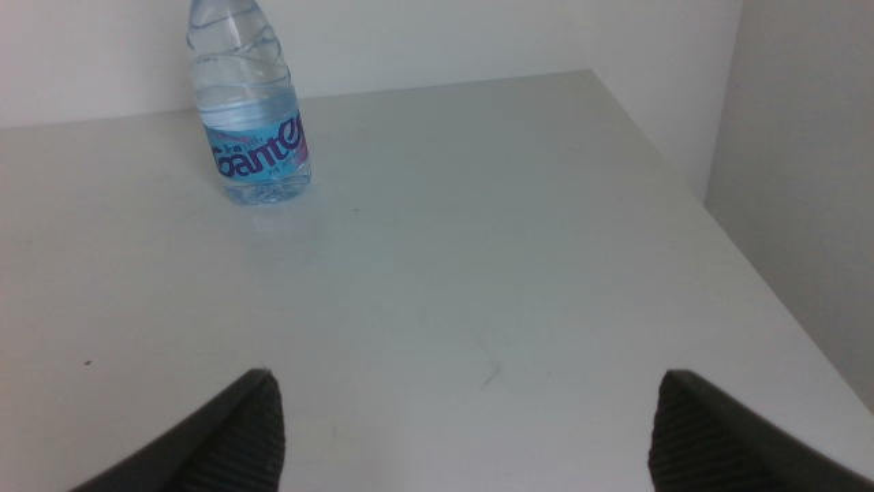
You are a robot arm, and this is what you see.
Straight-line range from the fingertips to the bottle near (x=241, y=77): 34.8 cm.
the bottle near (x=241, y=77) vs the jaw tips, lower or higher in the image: Higher.
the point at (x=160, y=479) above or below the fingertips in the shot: Below.
